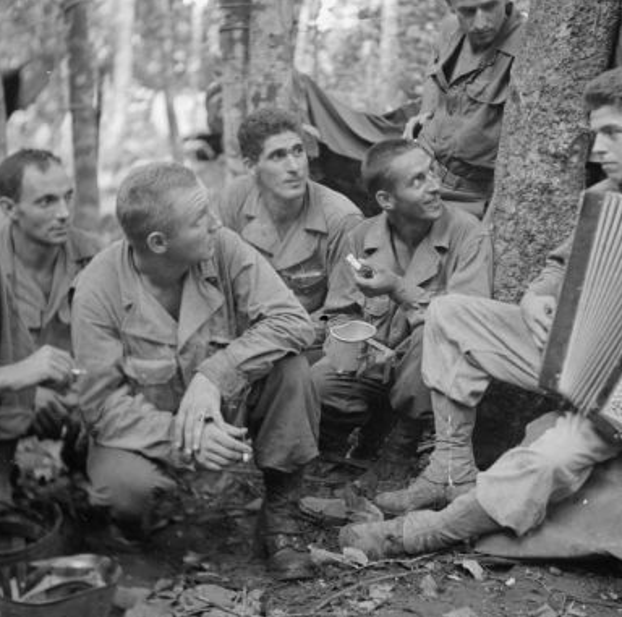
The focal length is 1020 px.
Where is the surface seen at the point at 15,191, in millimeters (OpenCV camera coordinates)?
(-1419, -562, 4978)

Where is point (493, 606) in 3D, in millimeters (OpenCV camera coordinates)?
(656, 1070, 3700)

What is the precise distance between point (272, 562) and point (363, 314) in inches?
59.7

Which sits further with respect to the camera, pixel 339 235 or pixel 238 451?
pixel 339 235

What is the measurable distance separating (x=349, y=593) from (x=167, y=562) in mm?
835

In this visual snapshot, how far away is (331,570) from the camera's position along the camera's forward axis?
4043 millimetres

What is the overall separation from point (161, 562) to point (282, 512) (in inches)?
21.5

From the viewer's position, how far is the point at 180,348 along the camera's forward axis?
14.1 ft

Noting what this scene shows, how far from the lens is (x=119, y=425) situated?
13.4ft

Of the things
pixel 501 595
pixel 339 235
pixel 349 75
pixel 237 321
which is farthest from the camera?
pixel 349 75

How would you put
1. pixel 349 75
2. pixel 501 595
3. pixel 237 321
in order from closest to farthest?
1. pixel 501 595
2. pixel 237 321
3. pixel 349 75

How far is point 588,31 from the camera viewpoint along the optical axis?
15.6ft

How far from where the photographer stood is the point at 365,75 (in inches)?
625

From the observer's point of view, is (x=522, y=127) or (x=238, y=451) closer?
(x=238, y=451)

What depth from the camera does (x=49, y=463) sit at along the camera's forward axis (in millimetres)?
4974

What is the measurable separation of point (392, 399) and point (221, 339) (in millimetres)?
1051

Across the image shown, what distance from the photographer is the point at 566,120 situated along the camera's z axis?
4755 millimetres

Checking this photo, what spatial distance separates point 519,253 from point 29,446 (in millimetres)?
2539

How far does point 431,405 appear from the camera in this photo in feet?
15.9

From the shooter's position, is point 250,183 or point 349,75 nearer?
point 250,183

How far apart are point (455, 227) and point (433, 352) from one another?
87 centimetres

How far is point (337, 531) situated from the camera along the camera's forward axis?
441 cm

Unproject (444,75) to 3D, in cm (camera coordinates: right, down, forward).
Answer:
(80, -139, 605)
